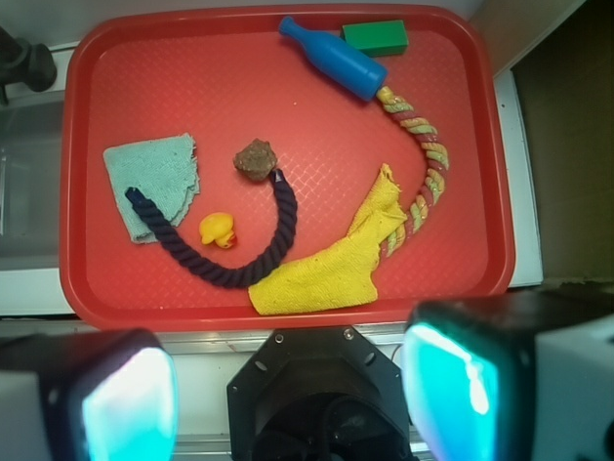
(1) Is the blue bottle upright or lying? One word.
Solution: Lying
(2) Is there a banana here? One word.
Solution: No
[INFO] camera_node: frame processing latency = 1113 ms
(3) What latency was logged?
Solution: 1113 ms
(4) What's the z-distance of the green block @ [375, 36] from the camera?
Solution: 0.311 m
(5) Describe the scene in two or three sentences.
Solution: A red tray holds a blue bottle, a green block, a small yellow duck, a rough brown lump, two ropes and two cloths. One rope is dark navy and the other is multicolored, while the cloths are pale blue and yellow. Part of a black gripper shows at the bottom of the view.
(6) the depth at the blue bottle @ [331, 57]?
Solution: 0.296 m
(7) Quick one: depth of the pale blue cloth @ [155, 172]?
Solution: 0.289 m
